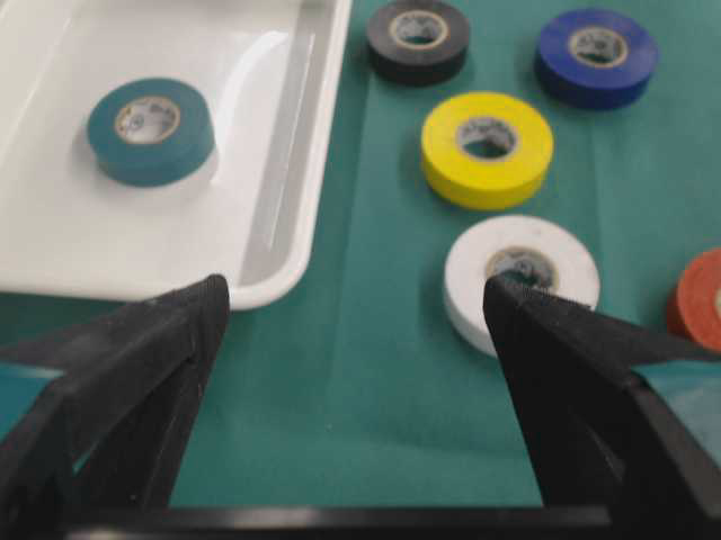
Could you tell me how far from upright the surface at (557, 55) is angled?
Roughly 87°.
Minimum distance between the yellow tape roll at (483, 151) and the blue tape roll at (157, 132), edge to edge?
Roughly 12.3cm.
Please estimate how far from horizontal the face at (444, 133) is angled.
Roughly 1°.
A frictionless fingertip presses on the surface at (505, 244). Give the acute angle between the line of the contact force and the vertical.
Roughly 3°.
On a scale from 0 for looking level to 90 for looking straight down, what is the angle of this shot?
Roughly 57°.
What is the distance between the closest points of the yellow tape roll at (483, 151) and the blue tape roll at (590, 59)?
Roughly 3.4cm.
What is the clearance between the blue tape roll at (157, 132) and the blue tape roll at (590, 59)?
Roughly 20.6cm.
